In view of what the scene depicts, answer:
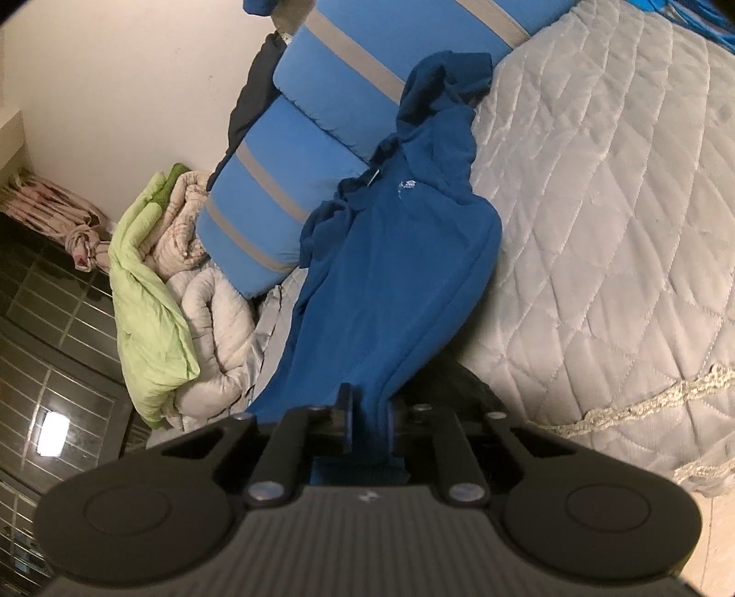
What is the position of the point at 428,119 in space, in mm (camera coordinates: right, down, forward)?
(98, -303, 475)

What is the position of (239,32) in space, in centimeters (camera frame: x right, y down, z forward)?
(-38.6, -84.5, 72.5)

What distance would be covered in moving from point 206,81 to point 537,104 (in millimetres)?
1084

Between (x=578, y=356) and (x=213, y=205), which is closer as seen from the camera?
(x=578, y=356)

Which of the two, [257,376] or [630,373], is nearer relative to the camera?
[630,373]

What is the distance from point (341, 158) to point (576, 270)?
0.603 m

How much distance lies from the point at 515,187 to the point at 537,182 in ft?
0.110

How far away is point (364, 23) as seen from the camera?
0.439m

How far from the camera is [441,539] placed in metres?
0.044

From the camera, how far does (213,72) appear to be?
0.851 meters

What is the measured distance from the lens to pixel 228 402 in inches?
37.55

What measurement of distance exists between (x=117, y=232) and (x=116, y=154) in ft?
1.983

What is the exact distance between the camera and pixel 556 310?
0.217 meters

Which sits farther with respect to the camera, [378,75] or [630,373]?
[378,75]

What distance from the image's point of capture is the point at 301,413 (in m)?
0.093

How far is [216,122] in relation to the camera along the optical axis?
40.67 inches

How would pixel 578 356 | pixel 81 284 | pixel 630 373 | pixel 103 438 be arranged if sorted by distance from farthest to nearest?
pixel 81 284 > pixel 103 438 > pixel 578 356 > pixel 630 373

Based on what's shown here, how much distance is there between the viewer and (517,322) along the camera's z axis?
243 millimetres

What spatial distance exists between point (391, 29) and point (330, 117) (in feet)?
0.769

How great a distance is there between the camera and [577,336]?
7.75 inches

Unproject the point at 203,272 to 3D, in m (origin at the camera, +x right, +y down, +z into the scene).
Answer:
(-0.536, -0.128, 1.033)

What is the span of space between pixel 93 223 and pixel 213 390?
1.472m

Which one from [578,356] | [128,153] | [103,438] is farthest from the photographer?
[103,438]
